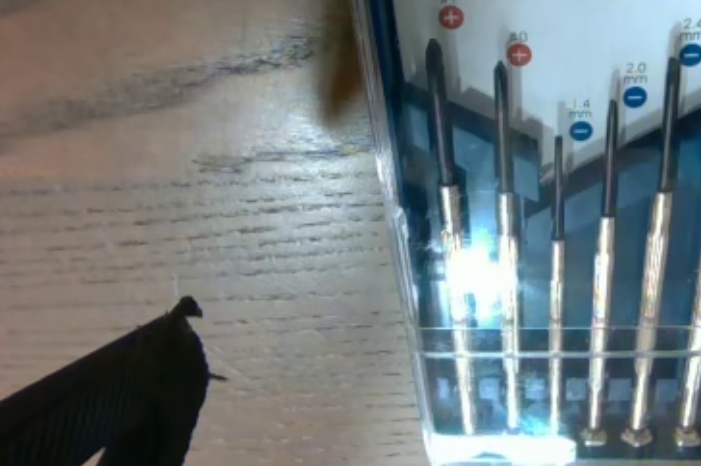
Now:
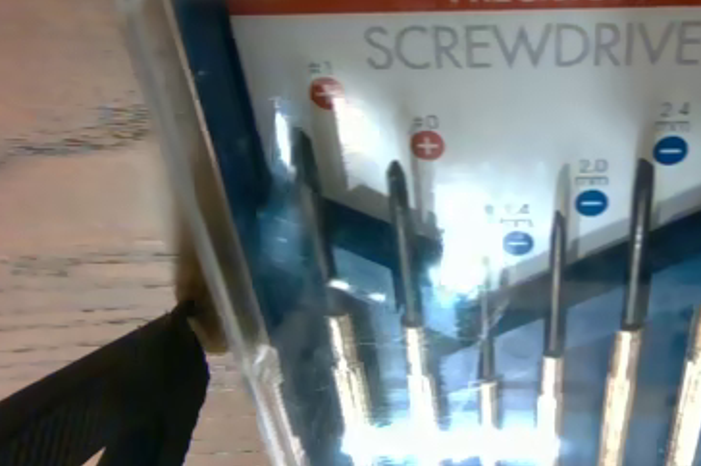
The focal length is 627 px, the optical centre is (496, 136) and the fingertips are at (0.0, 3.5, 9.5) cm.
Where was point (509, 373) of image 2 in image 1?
[573, 235]
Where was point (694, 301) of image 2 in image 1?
out of view
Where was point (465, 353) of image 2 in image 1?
[543, 215]
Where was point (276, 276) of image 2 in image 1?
[412, 154]
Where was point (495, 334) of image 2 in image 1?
[565, 197]
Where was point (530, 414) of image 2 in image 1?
[588, 271]
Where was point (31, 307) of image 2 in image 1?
[209, 199]
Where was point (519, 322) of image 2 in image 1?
[581, 188]
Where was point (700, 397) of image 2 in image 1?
out of view
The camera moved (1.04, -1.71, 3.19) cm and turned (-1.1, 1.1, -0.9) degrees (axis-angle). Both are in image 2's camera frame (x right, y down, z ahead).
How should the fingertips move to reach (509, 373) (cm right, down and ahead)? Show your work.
Match in image 1: (573, 235)
Lens distortion: small
Corrected for the turn = (573, 235) rotated by (1.1, -1.1, 0.9) degrees = (559, 224)
Parallax in y = 224 - 373 = -149 px
Pixels from centre = 224 - 136 = 88 px
Depth = (focal length * move down - pixels from centre * move ahead) / parallax = (627 * (-1.71) - 88 * 3.19) / (-149) = (-1072.17 - 280.72) / (-149) = -1352.89 / (-149) = 9.1 cm
Right of the camera = (x - centre x) * depth / focal length = (509 - 496) * 9.1 / 627 = 0.2 cm
Down from the camera = (y - centre y) * depth / focal length = (373 - 136) * 9.1 / 627 = 3.4 cm
Offset = (right, down, depth) - fingertips = (0.2, 3.4, 9.1) - (0.0, 3.5, 9.5) = (0.2, -0.1, -0.4) cm
Between the fingers? yes
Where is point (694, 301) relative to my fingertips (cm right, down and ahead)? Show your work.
Match in image 1: out of view, so can't triangulate
Depth ~ 8.4 cm
Right of the camera = (x - centre x) * depth / focal length = (694 - 496) * 8.4 / 627 = 2.7 cm
Down from the camera = (y - centre y) * depth / focal length = (301 - 136) * 8.4 / 627 = 2.2 cm
Offset = (right, down, depth) - fingertips = (2.7, 2.2, 8.4) - (0.0, 3.5, 9.5) = (2.7, -1.3, -1.1) cm
Between the fingers? maybe
